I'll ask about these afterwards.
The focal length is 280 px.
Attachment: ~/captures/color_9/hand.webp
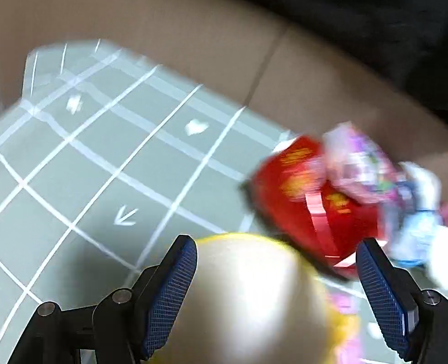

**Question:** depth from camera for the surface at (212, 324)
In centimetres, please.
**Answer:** Approximately 12.1 cm

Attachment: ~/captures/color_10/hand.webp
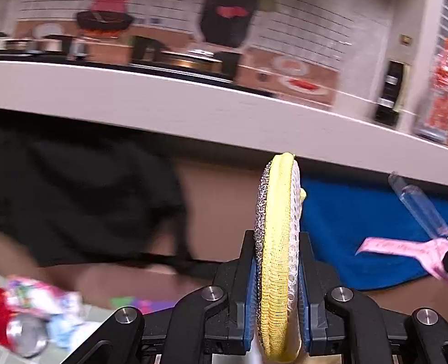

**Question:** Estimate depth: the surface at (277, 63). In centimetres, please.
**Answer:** Approximately 80.2 cm

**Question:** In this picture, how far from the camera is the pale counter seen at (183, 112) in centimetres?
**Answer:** Approximately 25.9 cm

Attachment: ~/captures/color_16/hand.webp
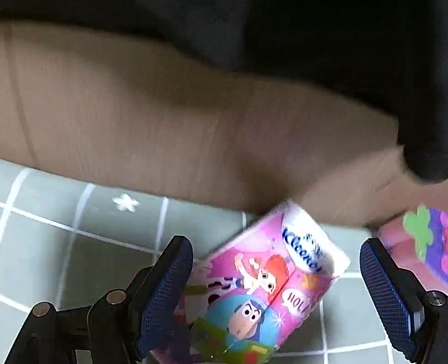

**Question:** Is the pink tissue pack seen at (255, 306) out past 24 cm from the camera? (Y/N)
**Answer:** N

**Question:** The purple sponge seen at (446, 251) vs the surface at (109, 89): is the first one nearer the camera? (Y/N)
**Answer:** N

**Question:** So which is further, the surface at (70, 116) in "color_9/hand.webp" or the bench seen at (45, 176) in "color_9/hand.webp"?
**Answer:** The surface at (70, 116) in "color_9/hand.webp"

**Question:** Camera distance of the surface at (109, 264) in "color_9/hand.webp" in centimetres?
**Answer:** Approximately 14.4 cm

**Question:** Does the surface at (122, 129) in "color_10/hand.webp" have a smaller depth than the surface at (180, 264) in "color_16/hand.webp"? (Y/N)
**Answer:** N

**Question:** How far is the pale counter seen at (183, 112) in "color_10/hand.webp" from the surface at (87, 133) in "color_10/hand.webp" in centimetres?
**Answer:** Approximately 11.2 cm

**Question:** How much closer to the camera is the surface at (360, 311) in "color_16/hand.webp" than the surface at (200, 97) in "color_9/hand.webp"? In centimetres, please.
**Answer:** 10.9 cm

